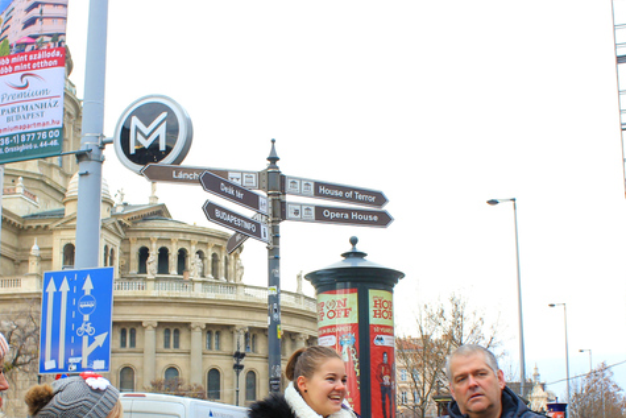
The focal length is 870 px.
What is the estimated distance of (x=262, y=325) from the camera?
7494cm

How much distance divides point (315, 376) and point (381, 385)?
9.76 metres

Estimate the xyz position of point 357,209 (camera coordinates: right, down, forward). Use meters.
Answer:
(0.57, 0.00, 11.11)

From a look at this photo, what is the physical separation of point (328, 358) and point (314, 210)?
7.14m

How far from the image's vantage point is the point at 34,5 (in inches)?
322

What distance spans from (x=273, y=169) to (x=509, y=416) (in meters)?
7.18

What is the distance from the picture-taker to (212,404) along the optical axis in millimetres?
13479

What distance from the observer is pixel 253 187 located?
35.6ft

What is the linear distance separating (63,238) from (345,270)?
60016 millimetres

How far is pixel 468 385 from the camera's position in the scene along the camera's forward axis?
407 centimetres

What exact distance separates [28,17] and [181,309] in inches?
2538

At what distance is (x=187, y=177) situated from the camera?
9.59 meters

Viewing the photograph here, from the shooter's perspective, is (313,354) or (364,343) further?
(364,343)

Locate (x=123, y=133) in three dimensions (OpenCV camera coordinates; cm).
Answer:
(-178, -70, 817)

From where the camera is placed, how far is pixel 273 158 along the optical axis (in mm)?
11311

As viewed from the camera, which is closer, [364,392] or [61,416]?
[61,416]

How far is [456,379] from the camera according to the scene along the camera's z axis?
412 centimetres

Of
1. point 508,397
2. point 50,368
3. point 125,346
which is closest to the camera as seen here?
point 508,397

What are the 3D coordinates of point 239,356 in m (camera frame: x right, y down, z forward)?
(-3.67, 7.34, 42.88)

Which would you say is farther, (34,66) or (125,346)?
(125,346)

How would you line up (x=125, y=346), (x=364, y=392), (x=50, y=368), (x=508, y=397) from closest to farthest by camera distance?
(x=508, y=397) < (x=50, y=368) < (x=364, y=392) < (x=125, y=346)

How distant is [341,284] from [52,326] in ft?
20.9

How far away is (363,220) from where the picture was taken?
36.4 feet
